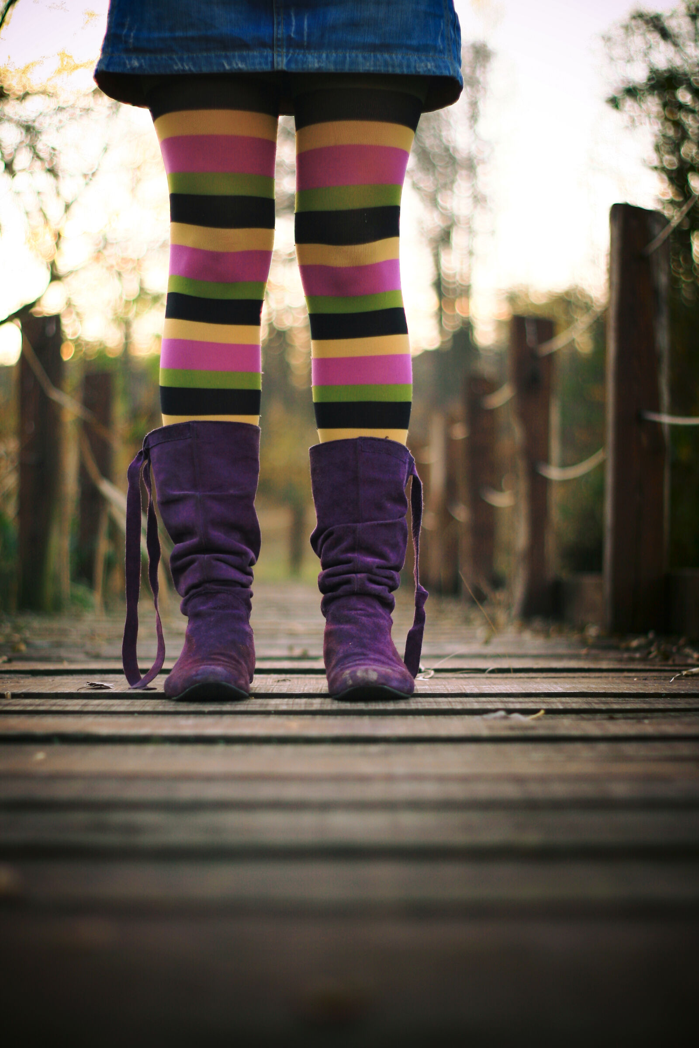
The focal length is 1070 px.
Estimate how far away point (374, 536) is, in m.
1.20
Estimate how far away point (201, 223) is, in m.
1.22
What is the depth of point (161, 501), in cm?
121.0
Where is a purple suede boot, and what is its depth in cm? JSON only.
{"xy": [199, 553], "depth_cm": 119.4}
